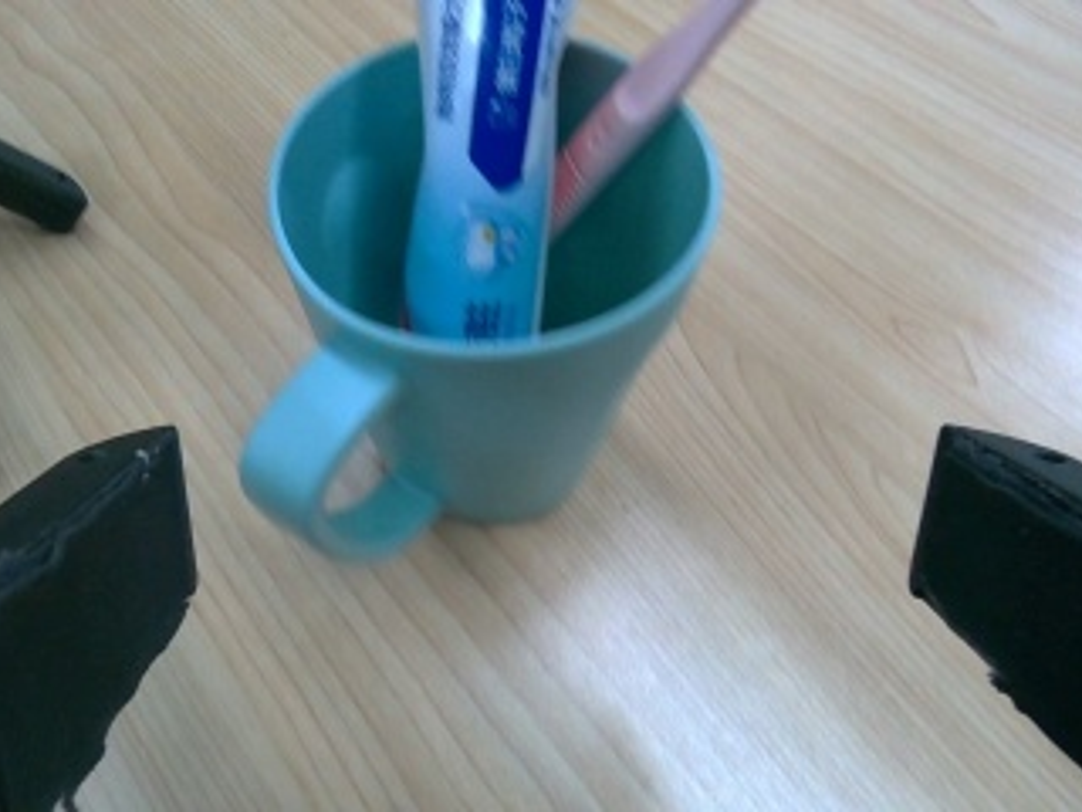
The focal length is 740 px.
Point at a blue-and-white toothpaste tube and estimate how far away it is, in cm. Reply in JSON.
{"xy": [495, 42], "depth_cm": 12.6}
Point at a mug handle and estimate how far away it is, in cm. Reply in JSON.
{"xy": [339, 394], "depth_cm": 12.9}
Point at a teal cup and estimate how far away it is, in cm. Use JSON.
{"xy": [485, 417], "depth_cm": 14.1}
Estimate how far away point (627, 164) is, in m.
0.17
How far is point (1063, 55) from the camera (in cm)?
31.0
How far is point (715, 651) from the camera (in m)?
0.19
